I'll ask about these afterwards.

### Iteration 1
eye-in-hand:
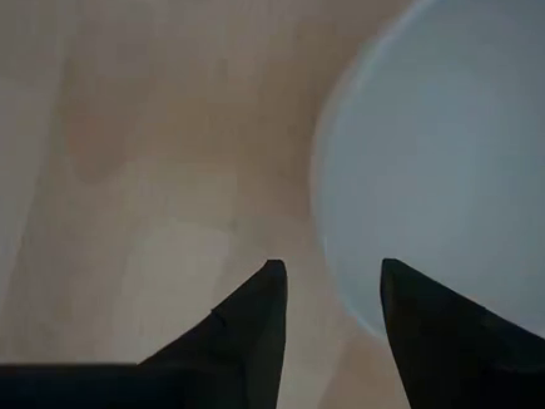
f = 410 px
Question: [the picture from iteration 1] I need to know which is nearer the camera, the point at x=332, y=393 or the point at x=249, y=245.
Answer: point at x=249, y=245

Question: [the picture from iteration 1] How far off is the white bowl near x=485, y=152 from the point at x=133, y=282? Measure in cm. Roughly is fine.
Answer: 20


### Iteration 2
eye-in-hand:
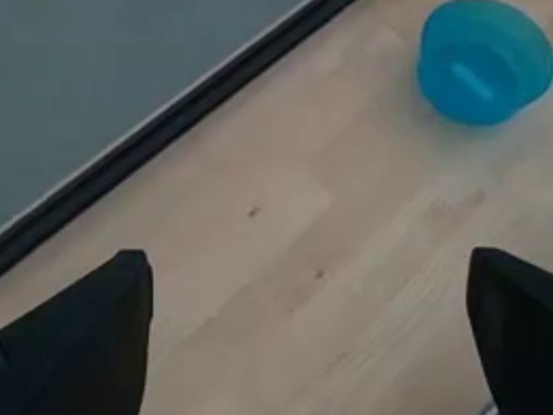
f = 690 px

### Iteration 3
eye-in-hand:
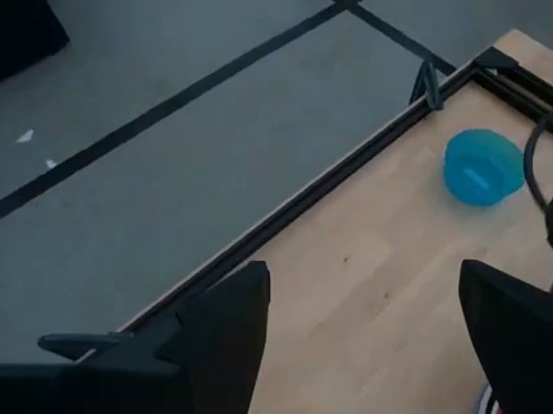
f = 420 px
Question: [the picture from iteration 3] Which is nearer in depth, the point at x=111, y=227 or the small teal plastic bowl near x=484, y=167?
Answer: small teal plastic bowl near x=484, y=167

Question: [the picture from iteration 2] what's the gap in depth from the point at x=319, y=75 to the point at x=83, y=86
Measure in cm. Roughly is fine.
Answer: 80

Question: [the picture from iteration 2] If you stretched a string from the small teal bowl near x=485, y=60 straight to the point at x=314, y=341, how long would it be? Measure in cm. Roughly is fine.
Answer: 31

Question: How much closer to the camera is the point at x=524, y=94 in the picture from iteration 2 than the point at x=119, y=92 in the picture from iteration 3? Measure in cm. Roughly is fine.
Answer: 112

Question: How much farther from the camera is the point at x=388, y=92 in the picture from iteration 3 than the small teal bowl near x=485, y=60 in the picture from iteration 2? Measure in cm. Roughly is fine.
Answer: 106

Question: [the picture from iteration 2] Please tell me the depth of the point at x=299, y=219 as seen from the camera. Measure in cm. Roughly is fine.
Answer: 55

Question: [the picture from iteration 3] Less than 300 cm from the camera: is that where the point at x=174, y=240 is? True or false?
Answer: True.

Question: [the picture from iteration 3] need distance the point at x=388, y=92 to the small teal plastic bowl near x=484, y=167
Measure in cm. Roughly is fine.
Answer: 118

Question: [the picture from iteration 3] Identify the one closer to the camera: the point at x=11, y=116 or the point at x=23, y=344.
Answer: point at x=23, y=344

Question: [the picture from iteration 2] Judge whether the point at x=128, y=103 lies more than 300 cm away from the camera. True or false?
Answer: False.

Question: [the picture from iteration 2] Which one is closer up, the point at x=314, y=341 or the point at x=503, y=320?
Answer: point at x=503, y=320

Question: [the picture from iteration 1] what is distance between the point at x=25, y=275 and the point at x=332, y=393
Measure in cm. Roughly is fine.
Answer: 18

